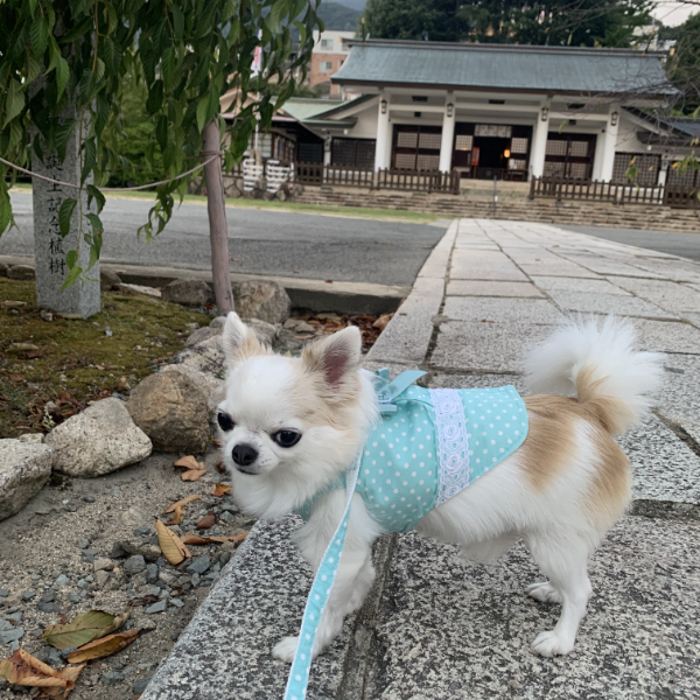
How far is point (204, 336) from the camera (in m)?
3.573
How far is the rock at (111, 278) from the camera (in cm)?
451.2
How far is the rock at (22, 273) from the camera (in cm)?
437.5
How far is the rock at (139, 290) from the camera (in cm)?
467.6
